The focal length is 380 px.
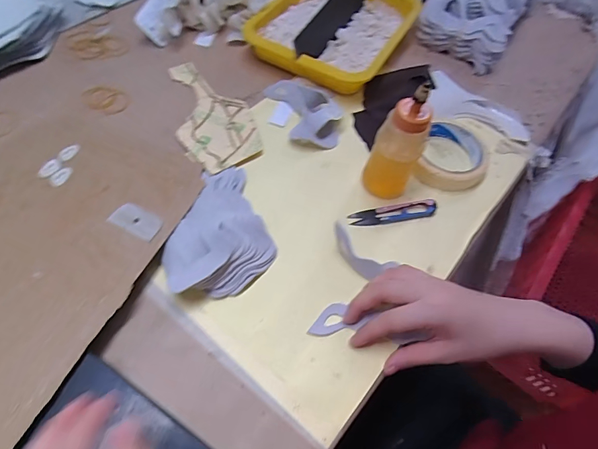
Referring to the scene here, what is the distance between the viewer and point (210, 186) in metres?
0.416

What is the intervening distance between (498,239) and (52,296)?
1.975ft

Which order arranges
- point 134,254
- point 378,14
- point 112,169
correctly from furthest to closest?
point 378,14
point 112,169
point 134,254

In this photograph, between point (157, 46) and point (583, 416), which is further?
point (157, 46)

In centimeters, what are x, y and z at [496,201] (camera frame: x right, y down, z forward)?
(23.0, -2.7, 45.5)

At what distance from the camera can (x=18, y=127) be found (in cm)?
44.0

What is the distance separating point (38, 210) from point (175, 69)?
0.875 ft

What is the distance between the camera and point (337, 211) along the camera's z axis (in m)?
0.431

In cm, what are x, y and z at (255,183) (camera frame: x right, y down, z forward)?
(-5.1, -4.7, 43.3)

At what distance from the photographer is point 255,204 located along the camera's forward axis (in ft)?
1.357

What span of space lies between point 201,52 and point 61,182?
0.291m

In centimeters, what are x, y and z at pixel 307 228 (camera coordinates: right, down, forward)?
(0.9, 0.4, 41.0)

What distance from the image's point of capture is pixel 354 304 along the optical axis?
0.349 metres

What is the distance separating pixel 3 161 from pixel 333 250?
1.245 feet

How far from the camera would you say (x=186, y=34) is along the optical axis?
0.554m

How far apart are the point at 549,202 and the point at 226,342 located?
0.682m

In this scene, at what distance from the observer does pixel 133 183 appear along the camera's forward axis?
1.298 ft

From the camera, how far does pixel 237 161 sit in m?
0.441

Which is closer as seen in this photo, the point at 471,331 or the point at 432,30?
the point at 471,331

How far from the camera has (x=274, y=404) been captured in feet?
1.047

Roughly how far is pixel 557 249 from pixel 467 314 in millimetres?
479

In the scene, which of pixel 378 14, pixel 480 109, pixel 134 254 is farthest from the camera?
pixel 378 14

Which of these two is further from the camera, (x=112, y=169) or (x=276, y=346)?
(x=112, y=169)
